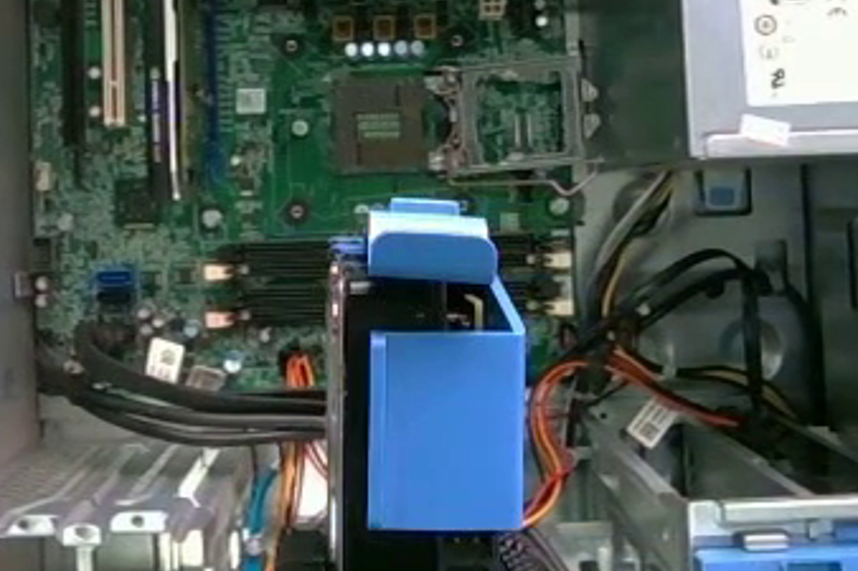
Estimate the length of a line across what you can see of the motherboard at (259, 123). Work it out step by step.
True span ≈ 24.7 cm
Edges: (34, 123), (585, 123)
Span in pixels = 585 - 34 = 551 px
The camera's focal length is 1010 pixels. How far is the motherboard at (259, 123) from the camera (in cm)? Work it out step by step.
Depth = focal length × true span / span in pixels = 1010 × 24.7 / 551 = 45.3 cm
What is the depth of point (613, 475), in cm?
40.5
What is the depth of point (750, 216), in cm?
46.0
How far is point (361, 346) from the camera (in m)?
0.132
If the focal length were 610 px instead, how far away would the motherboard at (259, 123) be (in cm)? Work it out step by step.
Depth = focal length × true span / span in pixels = 610 × 24.7 / 551 = 27.3 cm
